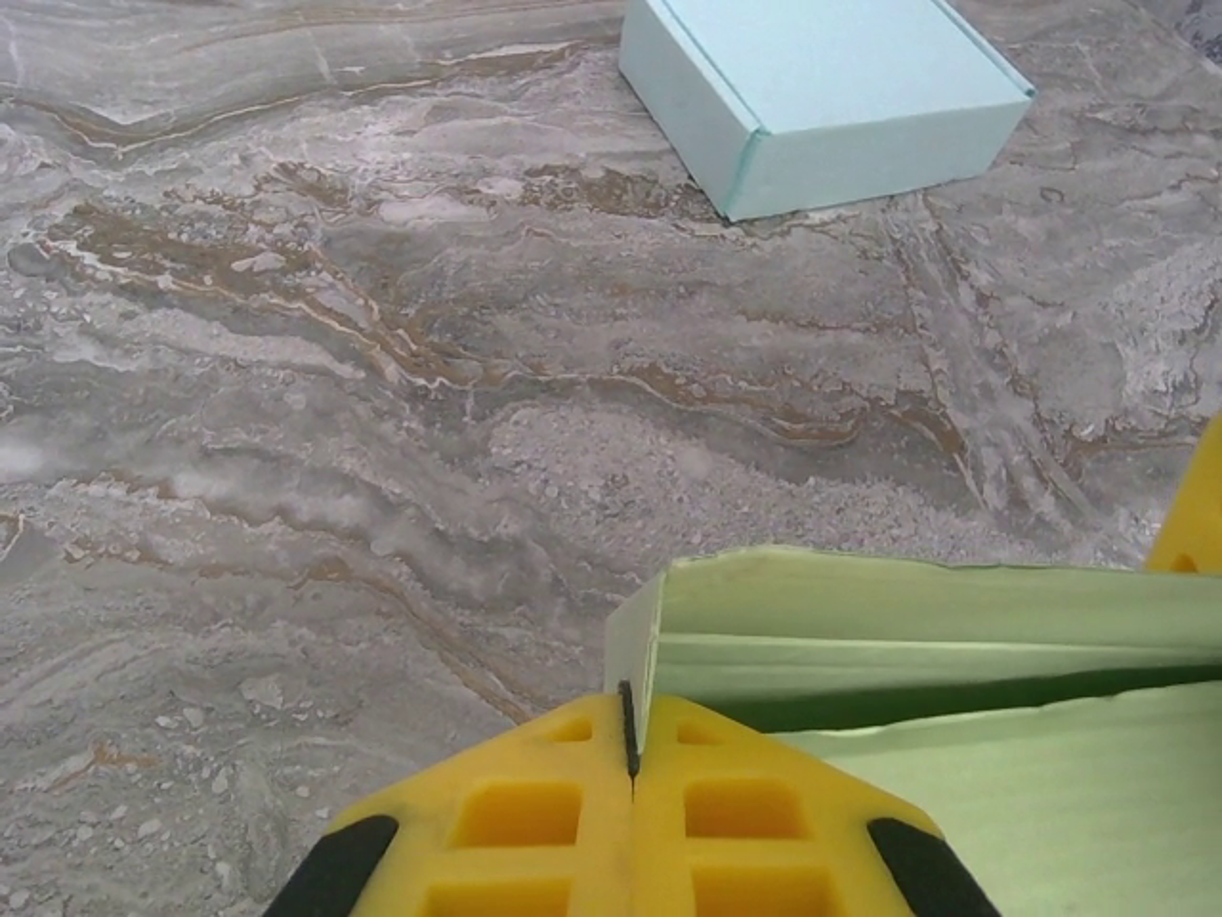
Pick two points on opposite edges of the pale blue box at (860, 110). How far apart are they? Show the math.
Actual size ≈ 16.5 cm
Edge pixels: (650, 110), (1024, 110)
Size in the image = 1024 - 650 = 374 px
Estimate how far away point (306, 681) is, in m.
0.19
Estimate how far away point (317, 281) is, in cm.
24.9
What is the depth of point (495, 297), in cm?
26.1
